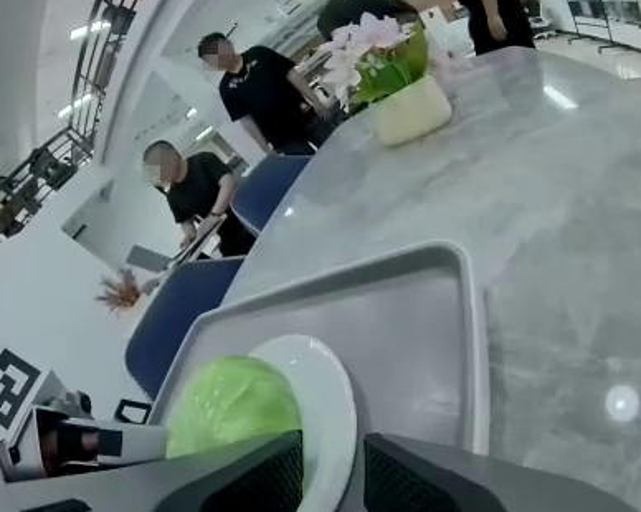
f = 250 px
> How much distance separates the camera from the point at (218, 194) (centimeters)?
143.5 cm
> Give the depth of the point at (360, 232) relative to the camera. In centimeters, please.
29.6 cm
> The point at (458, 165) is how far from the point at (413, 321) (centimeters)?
21.2 cm
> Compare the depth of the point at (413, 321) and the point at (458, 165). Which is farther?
the point at (458, 165)
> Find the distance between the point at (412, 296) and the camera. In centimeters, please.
16.1 cm
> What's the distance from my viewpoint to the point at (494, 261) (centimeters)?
15.5 cm
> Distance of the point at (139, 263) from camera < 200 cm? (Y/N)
Y
